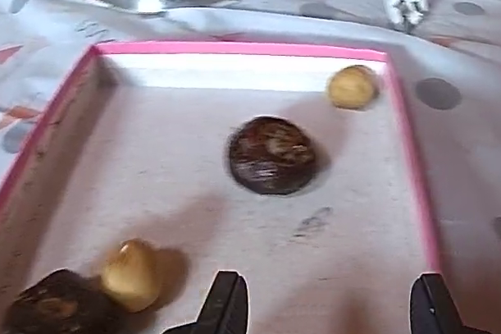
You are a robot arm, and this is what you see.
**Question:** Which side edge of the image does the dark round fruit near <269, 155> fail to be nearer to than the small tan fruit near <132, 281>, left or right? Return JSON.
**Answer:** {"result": "left"}

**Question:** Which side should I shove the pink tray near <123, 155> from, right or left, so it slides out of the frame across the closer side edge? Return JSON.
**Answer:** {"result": "right"}

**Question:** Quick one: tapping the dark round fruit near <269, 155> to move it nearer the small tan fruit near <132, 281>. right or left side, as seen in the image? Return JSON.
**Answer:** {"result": "right"}

